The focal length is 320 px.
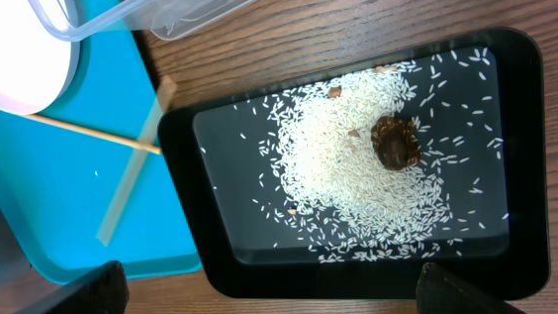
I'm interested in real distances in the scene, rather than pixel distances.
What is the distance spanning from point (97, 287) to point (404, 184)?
23.7 cm

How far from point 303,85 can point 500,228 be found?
0.19 meters

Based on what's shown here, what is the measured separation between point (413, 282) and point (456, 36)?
19.4cm

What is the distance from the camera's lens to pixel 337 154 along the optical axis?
270mm

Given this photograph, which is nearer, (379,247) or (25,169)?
(379,247)

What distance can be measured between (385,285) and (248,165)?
0.521 ft

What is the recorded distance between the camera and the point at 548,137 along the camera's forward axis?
229 millimetres

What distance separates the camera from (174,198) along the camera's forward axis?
339mm

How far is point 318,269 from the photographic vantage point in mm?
309

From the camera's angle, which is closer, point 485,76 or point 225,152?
point 485,76

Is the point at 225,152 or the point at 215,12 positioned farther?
the point at 225,152

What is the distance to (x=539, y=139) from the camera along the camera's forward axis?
19.5 cm

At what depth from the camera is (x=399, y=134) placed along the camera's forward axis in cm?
23.3

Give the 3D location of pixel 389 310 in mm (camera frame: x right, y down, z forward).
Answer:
(106, 148, 309)

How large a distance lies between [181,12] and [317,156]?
15.9 centimetres

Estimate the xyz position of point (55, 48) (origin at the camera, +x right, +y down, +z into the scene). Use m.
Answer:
(-0.225, -0.110, 0.316)

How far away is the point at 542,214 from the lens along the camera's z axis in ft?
0.68

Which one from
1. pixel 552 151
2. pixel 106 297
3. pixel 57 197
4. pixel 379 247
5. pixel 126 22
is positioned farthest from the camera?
pixel 57 197

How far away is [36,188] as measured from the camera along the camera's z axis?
0.40m

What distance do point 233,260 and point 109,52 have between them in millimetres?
243

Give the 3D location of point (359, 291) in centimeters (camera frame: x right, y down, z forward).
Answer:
(6.9, 11.6, 27.6)

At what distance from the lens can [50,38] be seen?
1.033 ft

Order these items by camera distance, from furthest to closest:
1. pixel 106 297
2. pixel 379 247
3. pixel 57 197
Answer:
pixel 57 197 → pixel 379 247 → pixel 106 297
